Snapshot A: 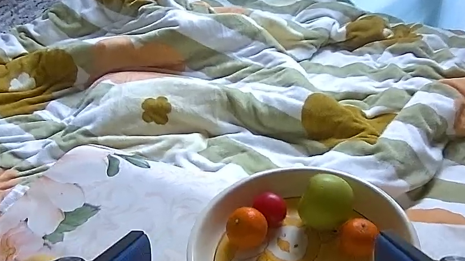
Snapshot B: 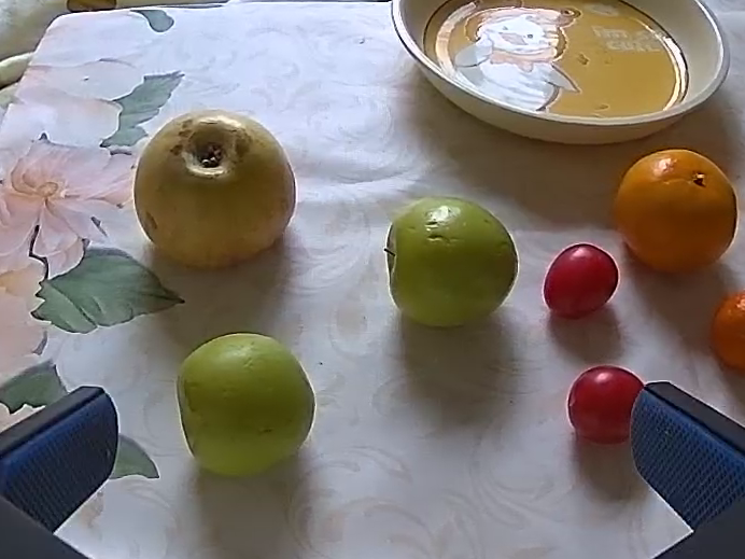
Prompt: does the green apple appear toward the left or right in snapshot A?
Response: Right

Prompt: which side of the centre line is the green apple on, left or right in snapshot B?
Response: Left

